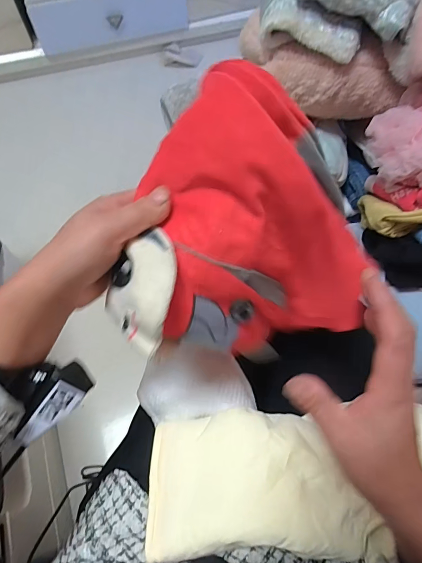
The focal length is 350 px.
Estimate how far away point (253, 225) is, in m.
0.213
